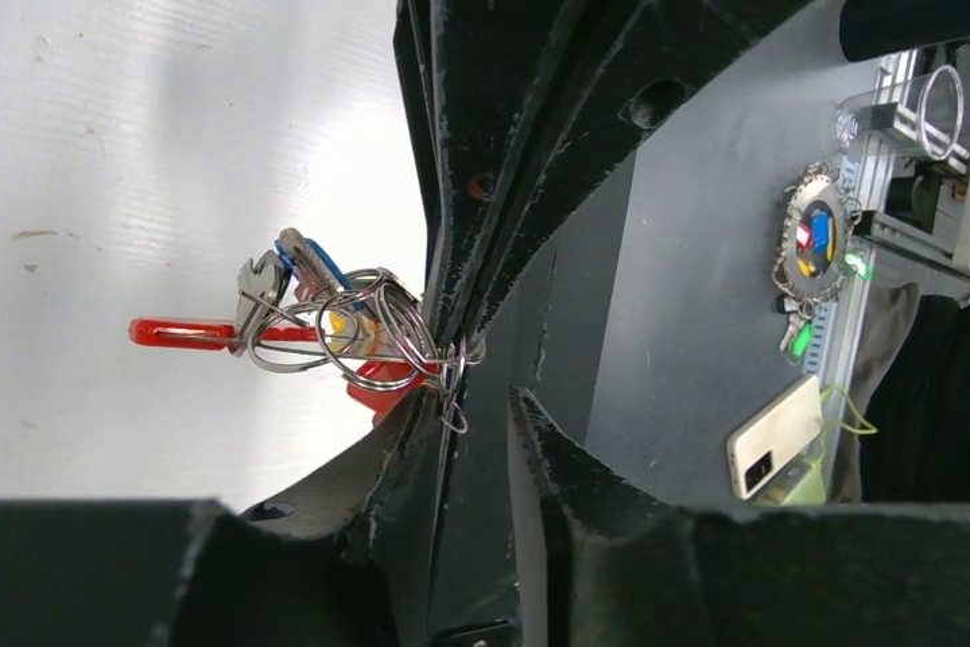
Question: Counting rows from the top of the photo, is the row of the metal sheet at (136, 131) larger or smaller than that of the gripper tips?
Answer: smaller

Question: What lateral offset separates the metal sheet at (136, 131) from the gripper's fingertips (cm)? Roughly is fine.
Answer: left by 17 centimetres

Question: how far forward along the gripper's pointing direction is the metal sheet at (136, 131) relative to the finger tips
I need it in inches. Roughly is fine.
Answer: approximately 7 inches

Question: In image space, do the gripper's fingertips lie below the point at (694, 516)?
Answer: no

